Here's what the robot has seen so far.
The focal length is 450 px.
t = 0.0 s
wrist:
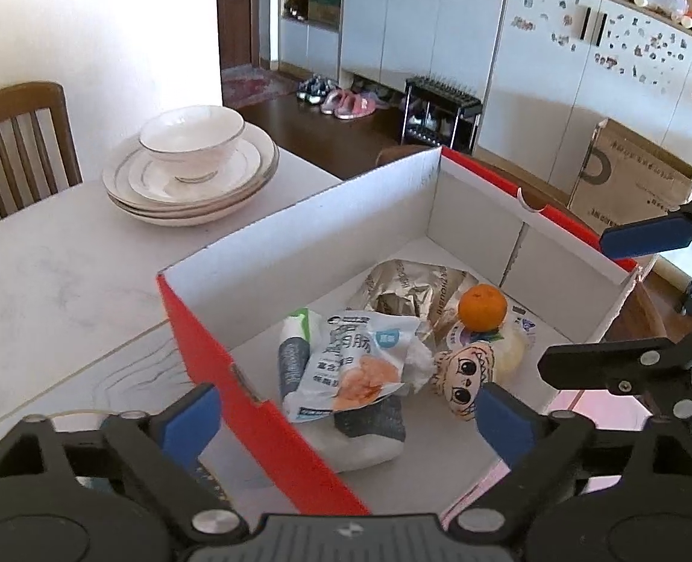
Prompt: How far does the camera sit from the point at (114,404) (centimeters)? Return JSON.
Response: {"estimate_cm": 30.8}

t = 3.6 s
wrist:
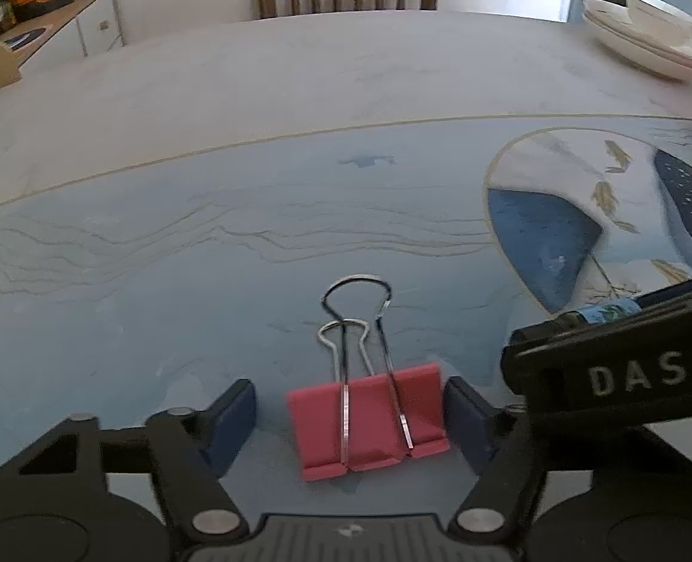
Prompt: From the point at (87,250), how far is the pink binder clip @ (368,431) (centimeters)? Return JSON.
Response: {"estimate_cm": 18.7}

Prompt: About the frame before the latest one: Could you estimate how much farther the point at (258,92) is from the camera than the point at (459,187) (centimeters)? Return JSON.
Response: {"estimate_cm": 220.5}

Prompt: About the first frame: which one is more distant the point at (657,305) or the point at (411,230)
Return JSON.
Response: {"estimate": "point at (657,305)"}

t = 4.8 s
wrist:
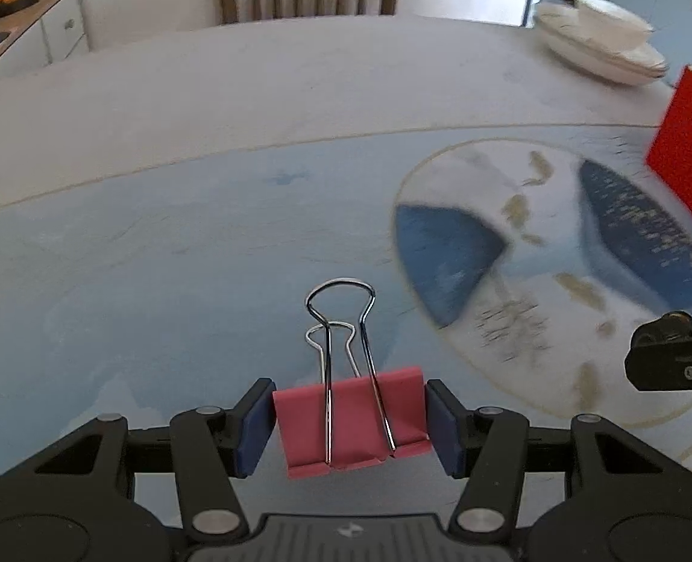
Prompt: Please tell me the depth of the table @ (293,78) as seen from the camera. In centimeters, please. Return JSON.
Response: {"estimate_cm": 39.4}

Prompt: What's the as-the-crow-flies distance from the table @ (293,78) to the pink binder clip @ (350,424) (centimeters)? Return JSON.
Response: {"estimate_cm": 35.2}

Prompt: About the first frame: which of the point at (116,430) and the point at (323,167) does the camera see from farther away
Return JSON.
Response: {"estimate": "point at (323,167)"}

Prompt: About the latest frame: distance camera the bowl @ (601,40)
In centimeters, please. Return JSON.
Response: {"estimate_cm": 45.1}

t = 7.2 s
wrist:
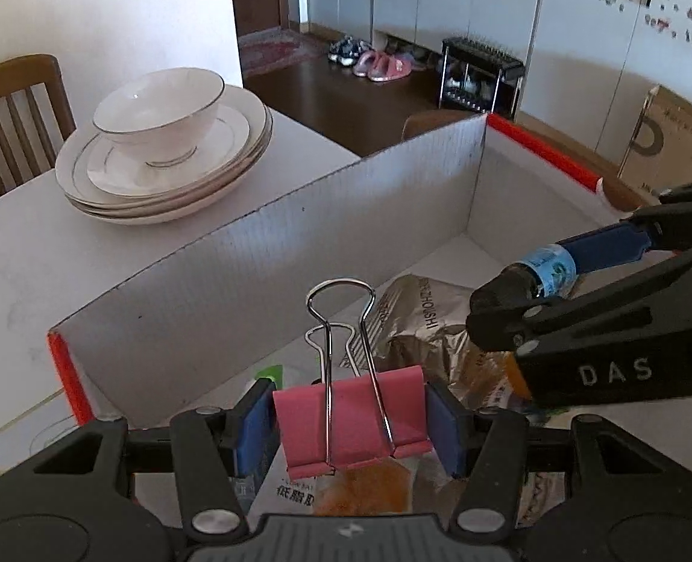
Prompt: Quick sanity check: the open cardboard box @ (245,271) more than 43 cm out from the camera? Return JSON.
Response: {"estimate": false}

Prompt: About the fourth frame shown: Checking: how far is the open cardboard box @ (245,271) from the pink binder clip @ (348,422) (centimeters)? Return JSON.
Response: {"estimate_cm": 10.7}

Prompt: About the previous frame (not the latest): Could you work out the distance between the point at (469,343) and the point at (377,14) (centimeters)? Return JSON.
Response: {"estimate_cm": 107.8}

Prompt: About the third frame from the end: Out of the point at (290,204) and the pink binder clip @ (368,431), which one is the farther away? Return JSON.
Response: {"estimate": "point at (290,204)"}

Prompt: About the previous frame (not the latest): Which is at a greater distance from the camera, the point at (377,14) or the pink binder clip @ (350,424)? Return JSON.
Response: {"estimate": "point at (377,14)"}

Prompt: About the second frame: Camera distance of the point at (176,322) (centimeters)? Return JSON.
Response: {"estimate_cm": 19.2}

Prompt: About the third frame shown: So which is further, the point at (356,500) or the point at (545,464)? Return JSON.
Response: {"estimate": "point at (356,500)"}

